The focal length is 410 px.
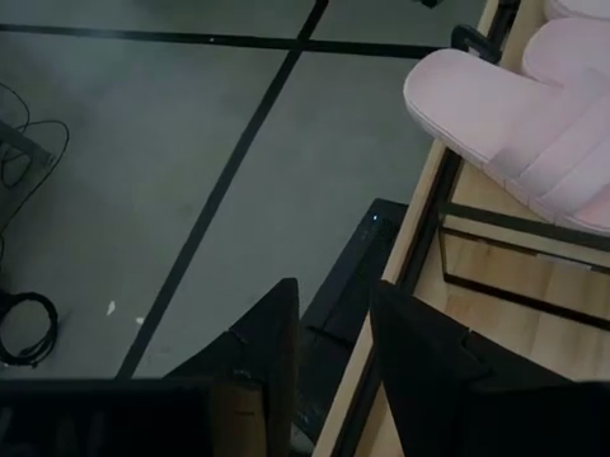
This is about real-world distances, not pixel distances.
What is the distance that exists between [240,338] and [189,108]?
212.1 centimetres

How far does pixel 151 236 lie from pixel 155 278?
0.202 m

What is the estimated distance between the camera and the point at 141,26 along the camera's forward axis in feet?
8.244

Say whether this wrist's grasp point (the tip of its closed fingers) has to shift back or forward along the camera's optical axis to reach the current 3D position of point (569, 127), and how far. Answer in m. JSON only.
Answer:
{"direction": "forward", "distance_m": 0.222}

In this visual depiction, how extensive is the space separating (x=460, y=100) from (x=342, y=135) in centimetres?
130.2

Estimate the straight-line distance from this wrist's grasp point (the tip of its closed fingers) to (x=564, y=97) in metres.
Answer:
0.337

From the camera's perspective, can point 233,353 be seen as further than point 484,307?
No

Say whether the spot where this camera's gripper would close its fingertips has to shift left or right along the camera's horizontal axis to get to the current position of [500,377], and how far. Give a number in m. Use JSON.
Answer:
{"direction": "right", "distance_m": 0.020}

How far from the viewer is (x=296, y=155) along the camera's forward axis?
1682 millimetres

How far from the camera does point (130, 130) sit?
208.9 cm

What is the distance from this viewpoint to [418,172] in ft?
4.818

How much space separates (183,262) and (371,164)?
32.52 inches

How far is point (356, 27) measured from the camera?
1897 millimetres

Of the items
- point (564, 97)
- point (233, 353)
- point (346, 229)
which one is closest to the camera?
point (233, 353)

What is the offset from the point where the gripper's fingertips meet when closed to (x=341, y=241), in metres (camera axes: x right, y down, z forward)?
(0.118, 0.027, 1.336)

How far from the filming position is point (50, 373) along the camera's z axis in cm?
158.9

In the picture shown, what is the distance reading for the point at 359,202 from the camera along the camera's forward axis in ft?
4.896

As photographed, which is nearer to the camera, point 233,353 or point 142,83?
point 233,353

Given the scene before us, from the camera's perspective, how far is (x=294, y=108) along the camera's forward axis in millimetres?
1802

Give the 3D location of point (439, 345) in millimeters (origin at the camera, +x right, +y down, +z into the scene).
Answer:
(22, 20, 69)

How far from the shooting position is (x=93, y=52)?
2.536m

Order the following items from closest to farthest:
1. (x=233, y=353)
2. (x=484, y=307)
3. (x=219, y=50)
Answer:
(x=233, y=353), (x=484, y=307), (x=219, y=50)

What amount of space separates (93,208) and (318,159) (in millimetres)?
1106

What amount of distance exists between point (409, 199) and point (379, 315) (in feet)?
4.535

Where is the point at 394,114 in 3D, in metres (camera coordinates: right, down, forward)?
(0.348, -0.442, 1.610)

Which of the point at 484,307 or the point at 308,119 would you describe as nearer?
the point at 484,307

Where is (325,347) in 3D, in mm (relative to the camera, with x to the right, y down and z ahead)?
(41, 237, 818)
